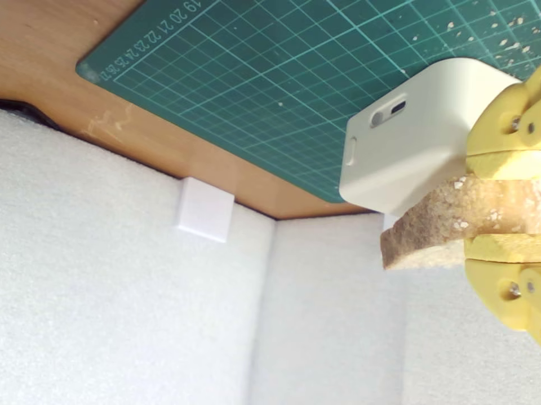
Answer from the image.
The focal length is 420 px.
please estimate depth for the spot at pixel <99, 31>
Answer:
Approximately 27.5 cm.
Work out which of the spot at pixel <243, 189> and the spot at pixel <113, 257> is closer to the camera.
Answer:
It's the spot at pixel <113, 257>.
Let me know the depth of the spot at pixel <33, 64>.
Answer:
Around 32.6 cm.
